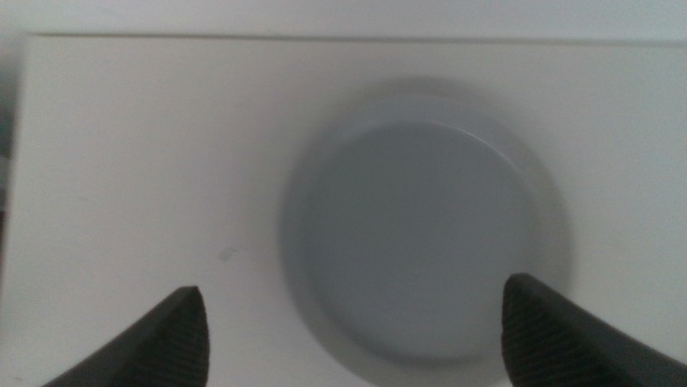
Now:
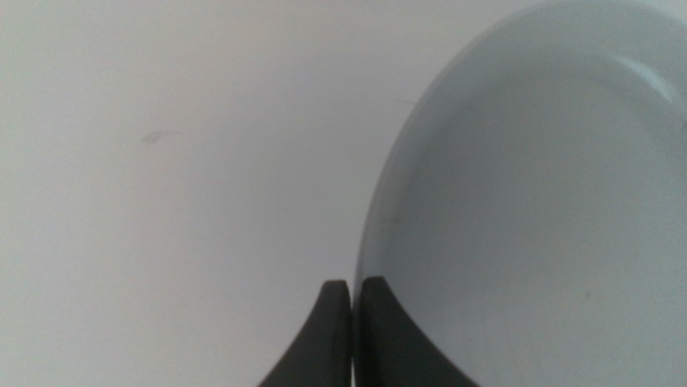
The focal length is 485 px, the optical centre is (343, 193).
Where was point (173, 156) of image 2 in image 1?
[236, 263]
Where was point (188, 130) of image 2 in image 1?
[247, 238]
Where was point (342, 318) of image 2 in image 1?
on the gripper
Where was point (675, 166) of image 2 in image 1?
out of view
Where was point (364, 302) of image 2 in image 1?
on the gripper
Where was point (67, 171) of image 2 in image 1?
[147, 285]
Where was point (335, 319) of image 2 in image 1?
on the gripper
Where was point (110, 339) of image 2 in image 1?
out of view
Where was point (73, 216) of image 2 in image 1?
hidden
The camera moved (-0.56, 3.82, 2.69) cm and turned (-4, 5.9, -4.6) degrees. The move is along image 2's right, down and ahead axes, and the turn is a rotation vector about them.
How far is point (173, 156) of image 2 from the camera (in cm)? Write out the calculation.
Match in image 1: (236, 263)
Lens distortion: small
Without the rotation = (236, 263) rotated by (4, -5.9, 4.6) degrees = (179, 219)
Disparity in y = 219 - 156 = 63 px
Pixels from centre = 219 - 193 = 26 px
Depth = (focal length * move down - pixels from centre * move ahead) / disparity = (485 * 3.82 - 26 * 2.69) / 63 = (1852.7 - 69.94) / 63 = 1782.76 / 63 = 28.3 cm
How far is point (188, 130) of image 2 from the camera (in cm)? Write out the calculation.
Match in image 1: (247, 238)
Lens distortion: small
Without the rotation = (247, 238) rotated by (4, -5.9, 4.6) degrees = (192, 195)
Disparity in y = 195 - 130 = 65 px
Pixels from centre = 195 - 193 = 2 px
Depth = (focal length * move down - pixels from centre * move ahead) / disparity = (485 * 3.82 - 2 * 2.69) / 65 = (1852.7 - 5.38) / 65 = 1847.32 / 65 = 28.4 cm
